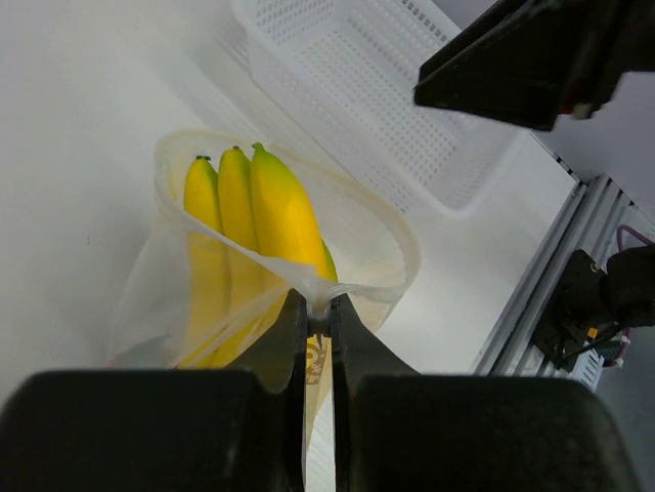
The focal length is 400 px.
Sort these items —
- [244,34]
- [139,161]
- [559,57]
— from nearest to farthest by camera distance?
[559,57] → [139,161] → [244,34]

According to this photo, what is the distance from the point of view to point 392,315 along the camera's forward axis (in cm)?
46.9

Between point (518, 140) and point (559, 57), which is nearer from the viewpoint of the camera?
point (559, 57)

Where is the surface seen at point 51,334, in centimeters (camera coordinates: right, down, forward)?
(-23.8, 7.3, 33.9)

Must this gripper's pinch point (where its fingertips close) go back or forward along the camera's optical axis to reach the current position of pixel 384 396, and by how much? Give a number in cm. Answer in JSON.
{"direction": "back", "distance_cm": 10.9}

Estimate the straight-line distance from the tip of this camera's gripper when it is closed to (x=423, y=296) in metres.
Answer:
0.366

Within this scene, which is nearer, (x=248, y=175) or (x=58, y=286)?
(x=248, y=175)

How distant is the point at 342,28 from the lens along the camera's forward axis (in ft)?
1.958

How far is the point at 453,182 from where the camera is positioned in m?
0.527

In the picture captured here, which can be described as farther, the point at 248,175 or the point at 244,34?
the point at 244,34

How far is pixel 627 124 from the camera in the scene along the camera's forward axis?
664 mm

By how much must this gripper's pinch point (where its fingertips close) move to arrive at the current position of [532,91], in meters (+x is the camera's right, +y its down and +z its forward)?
(0.114, -0.106, 0.068)

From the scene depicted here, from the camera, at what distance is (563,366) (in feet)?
1.728

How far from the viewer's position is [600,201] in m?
0.702

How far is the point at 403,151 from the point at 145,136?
332mm

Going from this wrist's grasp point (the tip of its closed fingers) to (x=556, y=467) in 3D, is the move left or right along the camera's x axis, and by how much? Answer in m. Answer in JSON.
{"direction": "right", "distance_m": 0.019}

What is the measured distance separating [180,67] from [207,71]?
31mm

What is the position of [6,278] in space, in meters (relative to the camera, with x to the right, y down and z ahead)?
(-0.279, 0.025, 0.341)

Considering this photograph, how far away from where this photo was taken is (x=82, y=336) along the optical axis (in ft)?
1.139

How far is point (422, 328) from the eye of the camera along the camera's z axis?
18.80 inches

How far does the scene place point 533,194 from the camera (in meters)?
0.641

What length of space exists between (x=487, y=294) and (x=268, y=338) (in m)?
0.492

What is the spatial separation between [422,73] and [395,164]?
149 mm

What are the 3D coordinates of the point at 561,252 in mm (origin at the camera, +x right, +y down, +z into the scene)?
(361, 5, 616)

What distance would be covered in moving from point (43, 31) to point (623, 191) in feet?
3.030

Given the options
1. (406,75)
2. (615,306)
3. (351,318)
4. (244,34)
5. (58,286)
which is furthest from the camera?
(406,75)
